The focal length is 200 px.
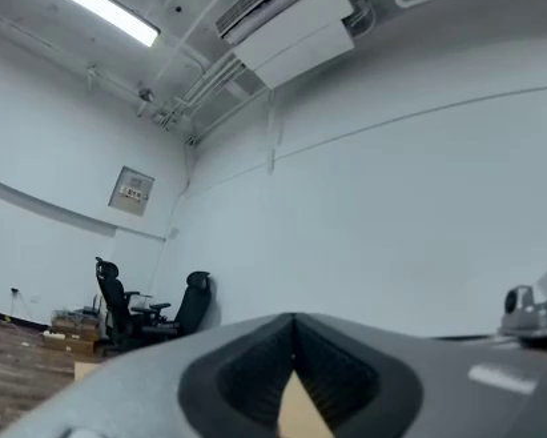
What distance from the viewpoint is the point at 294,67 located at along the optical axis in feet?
4.60

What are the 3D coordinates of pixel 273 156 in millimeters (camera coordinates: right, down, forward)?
(-2, -526, 1639)

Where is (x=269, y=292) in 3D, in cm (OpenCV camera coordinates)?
(-2.7, 47.1, 124.9)

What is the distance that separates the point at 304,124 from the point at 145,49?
2.01 meters

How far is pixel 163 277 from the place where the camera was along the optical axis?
8.076 feet

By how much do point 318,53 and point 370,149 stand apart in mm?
911

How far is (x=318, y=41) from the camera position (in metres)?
1.16

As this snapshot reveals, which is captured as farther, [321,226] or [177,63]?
[177,63]

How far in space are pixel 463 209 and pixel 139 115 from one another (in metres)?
3.45

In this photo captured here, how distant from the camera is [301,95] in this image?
169.8cm

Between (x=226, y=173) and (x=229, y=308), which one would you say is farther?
(x=226, y=173)

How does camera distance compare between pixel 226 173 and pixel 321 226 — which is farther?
pixel 226 173

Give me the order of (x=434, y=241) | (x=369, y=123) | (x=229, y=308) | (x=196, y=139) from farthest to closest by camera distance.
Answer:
1. (x=196, y=139)
2. (x=229, y=308)
3. (x=369, y=123)
4. (x=434, y=241)

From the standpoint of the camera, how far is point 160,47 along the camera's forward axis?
161.1 cm

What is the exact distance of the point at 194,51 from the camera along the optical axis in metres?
1.63

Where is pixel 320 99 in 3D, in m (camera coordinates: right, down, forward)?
(0.383, -1.004, 1.503)

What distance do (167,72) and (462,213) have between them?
301.8 cm

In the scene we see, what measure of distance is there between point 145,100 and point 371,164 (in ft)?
7.90

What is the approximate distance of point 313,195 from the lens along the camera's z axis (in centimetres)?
124.9

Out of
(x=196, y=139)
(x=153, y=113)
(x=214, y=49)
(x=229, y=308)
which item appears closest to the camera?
(x=229, y=308)

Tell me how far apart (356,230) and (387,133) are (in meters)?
0.60

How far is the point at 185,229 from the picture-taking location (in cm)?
238.4

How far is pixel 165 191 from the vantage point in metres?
2.63
